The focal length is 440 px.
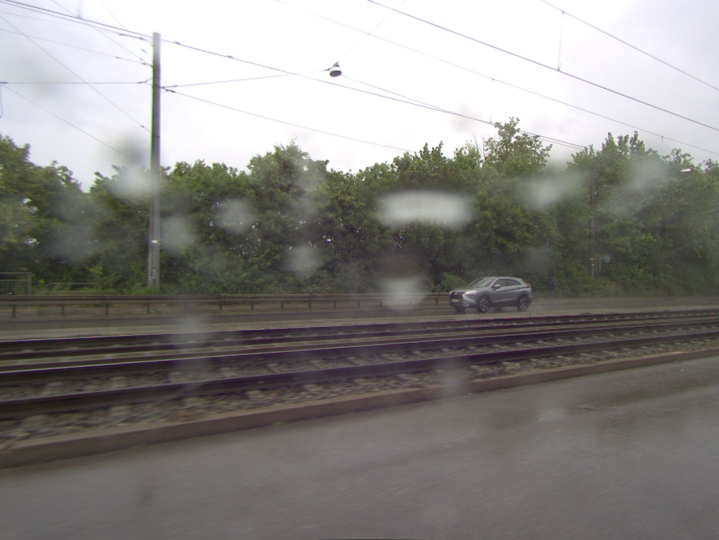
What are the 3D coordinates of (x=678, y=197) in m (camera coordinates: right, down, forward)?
(33.48, -7.25, 45.29)

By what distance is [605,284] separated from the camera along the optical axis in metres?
41.0

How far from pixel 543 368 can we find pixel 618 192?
52.3m

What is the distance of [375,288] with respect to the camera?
86.8 ft

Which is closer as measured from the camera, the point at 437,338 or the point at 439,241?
the point at 437,338

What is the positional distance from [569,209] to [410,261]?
58.8 feet

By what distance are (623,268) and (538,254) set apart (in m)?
13.8

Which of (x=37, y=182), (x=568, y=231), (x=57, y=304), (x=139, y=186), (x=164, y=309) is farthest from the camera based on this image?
(x=568, y=231)

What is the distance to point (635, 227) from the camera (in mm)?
43318

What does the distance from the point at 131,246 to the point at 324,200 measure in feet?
32.4

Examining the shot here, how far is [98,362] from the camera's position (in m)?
6.68

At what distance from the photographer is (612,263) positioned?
42477 mm

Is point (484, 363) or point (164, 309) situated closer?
point (484, 363)

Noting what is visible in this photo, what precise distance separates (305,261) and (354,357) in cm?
1737

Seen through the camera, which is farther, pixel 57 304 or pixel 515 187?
pixel 515 187

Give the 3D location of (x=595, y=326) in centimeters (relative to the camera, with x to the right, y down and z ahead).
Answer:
(637, 148, 1174)

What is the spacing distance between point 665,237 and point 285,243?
135 ft

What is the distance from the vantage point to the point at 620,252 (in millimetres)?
43443

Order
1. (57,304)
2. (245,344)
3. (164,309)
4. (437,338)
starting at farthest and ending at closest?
(164,309), (57,304), (437,338), (245,344)

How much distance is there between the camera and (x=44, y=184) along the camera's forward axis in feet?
70.5

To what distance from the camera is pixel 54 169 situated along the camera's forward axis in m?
21.9

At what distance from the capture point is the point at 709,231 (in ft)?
161

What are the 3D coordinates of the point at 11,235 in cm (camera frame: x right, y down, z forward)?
(-1495, -143, 1954)
